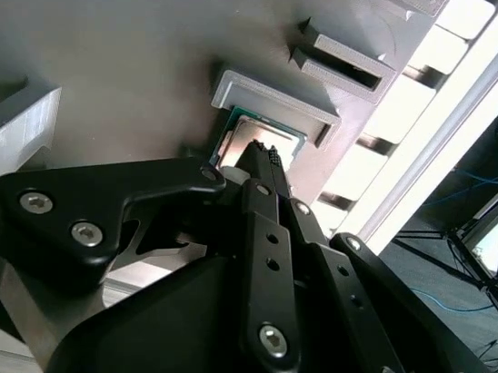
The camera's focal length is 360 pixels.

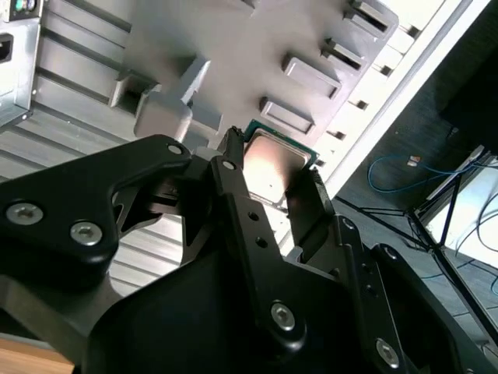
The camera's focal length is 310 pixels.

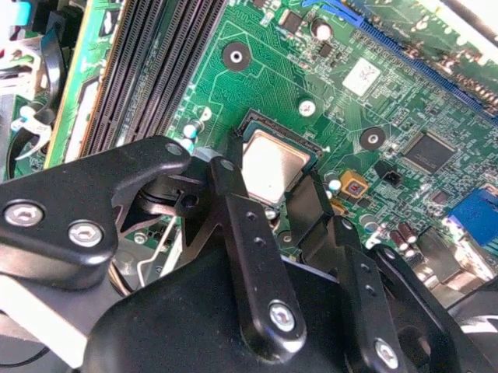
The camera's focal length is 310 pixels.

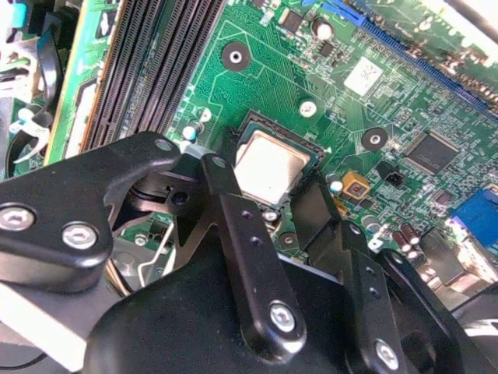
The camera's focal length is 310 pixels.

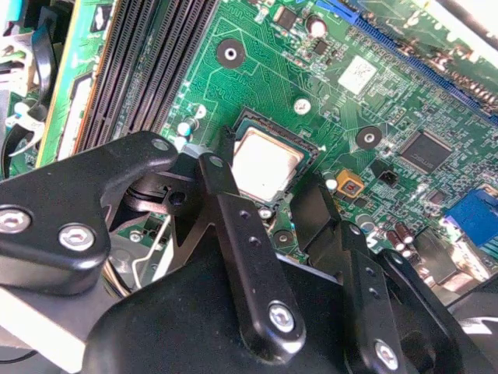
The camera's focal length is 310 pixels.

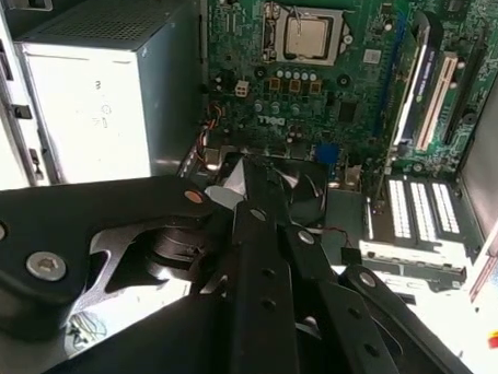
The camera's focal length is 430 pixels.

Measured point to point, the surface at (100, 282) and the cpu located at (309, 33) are 13 inches apart.
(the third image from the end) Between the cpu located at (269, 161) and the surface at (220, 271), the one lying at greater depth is the cpu located at (269, 161).
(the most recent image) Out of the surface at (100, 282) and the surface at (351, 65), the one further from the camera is the surface at (351, 65).
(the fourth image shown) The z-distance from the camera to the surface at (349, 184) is 6 inches.
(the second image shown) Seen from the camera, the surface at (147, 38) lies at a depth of 11 inches.
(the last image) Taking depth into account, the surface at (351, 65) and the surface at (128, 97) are 8 inches apart.
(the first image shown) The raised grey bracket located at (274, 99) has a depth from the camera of 6 inches.
